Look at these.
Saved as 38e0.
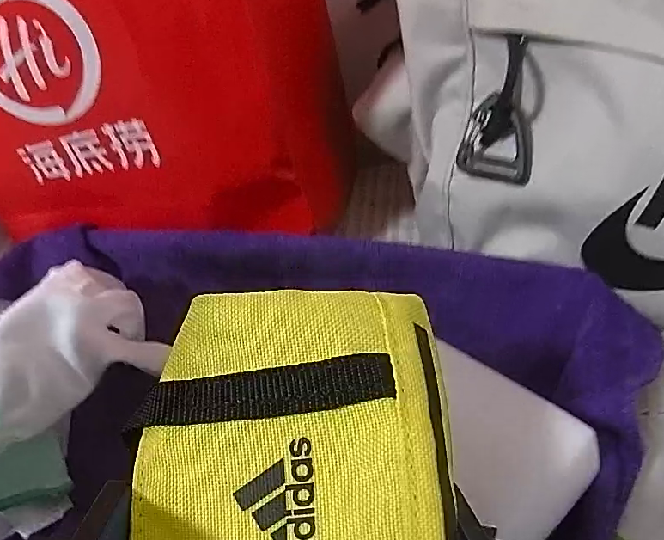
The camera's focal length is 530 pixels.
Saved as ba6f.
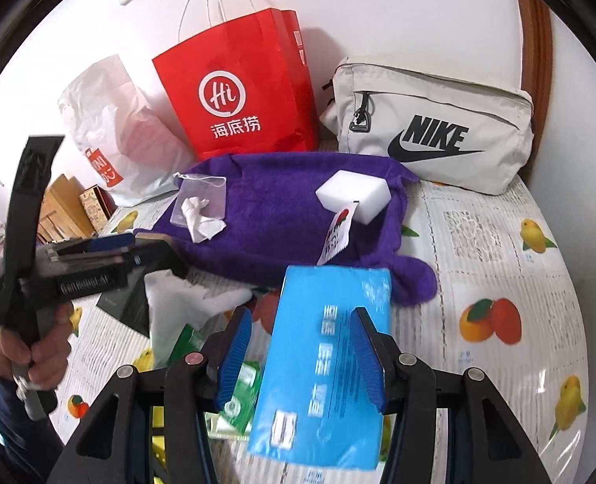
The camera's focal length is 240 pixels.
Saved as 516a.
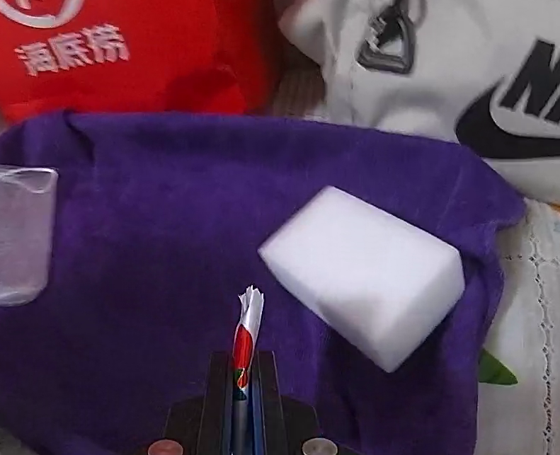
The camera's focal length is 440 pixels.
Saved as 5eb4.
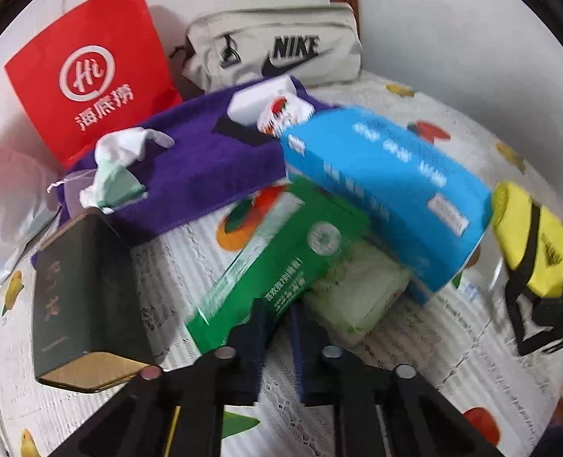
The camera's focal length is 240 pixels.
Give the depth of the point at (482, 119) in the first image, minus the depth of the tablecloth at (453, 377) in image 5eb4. 12 centimeters
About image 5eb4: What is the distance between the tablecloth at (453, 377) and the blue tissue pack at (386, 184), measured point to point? 13 centimeters
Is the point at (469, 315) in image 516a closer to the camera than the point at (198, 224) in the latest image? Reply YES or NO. YES
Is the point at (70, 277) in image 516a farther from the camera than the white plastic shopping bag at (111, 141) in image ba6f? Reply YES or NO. NO
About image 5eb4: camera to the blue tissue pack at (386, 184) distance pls 13 centimeters
